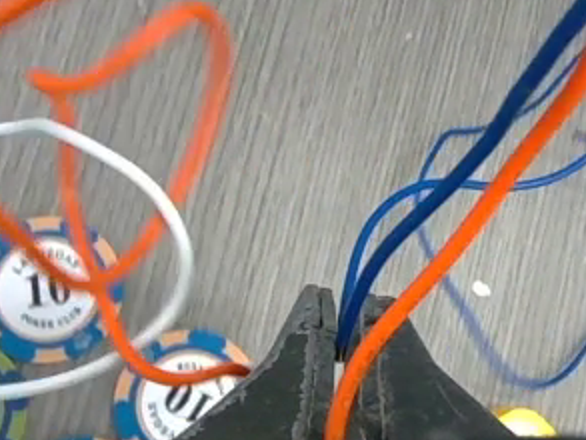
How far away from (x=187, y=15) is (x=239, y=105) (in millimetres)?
32

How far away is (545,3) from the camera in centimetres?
28.0

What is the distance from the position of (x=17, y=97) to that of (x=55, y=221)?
0.038 m

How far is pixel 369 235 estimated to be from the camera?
0.258m

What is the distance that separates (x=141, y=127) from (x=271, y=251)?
52mm

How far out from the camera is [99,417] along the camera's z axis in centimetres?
24.1

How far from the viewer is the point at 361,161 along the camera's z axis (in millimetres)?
263

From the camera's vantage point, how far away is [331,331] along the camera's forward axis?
122 millimetres

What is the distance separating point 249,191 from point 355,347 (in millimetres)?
146

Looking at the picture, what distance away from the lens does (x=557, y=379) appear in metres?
0.261

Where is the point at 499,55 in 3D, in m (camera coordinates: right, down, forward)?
(0.067, -0.054, 0.275)

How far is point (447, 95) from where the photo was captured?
270 millimetres

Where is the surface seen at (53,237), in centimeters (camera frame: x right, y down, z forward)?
(-6.5, 0.5, 24.5)

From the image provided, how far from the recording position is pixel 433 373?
4.02 inches

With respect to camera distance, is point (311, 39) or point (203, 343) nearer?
point (203, 343)

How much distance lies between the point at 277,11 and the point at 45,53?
0.227 ft

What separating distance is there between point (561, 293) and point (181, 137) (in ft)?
0.414

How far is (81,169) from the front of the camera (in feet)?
0.824

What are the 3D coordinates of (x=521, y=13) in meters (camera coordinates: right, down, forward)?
(0.075, -0.068, 0.278)
